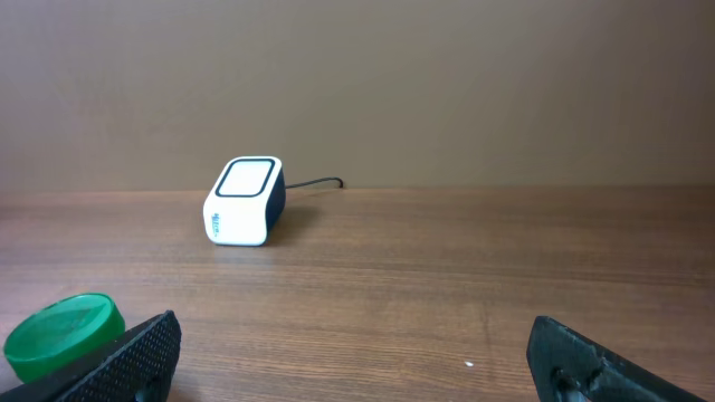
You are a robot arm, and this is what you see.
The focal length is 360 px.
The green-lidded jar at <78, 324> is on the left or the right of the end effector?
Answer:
left
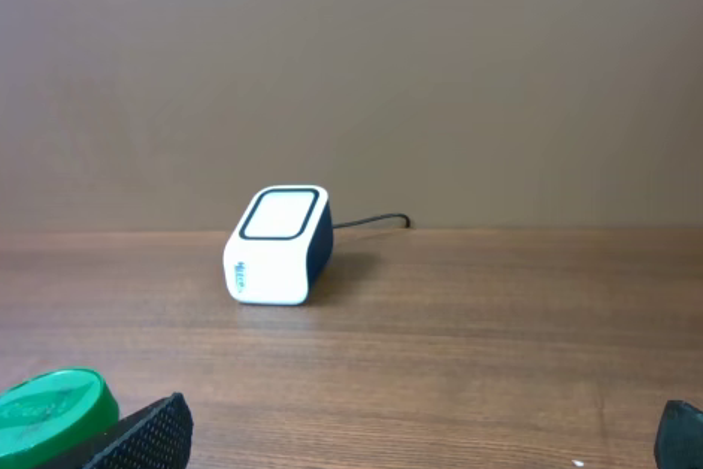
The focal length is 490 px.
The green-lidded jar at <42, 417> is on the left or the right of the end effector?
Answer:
left
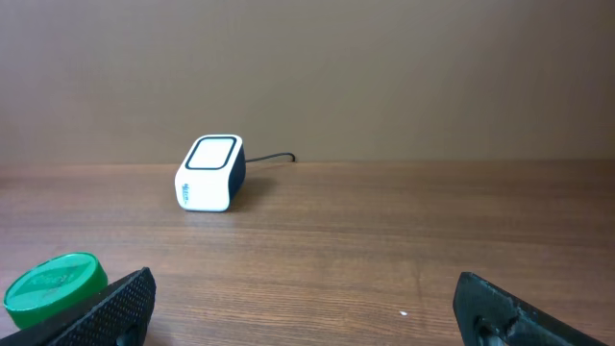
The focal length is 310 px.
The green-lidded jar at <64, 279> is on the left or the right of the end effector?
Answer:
left
